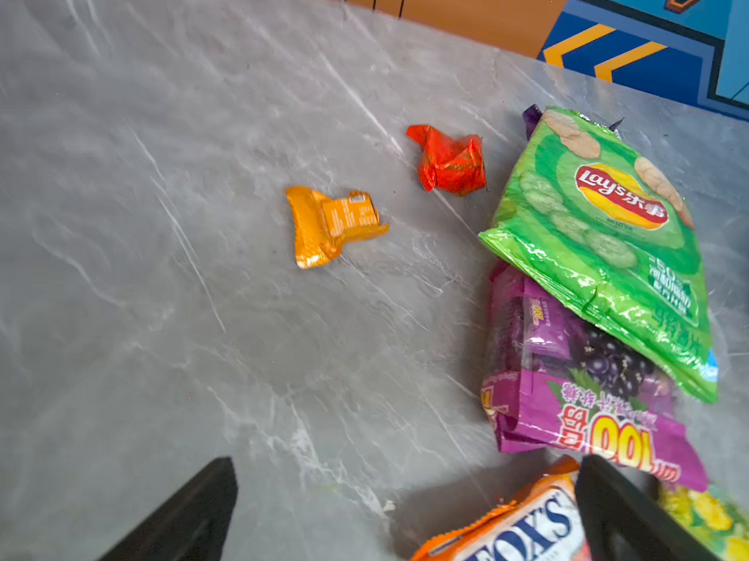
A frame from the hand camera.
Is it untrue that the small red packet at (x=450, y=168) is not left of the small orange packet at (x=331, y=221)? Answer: no
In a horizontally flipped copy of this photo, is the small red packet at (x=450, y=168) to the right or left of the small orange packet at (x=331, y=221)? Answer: left
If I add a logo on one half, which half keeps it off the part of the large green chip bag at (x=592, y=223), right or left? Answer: left
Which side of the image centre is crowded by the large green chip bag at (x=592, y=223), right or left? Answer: right
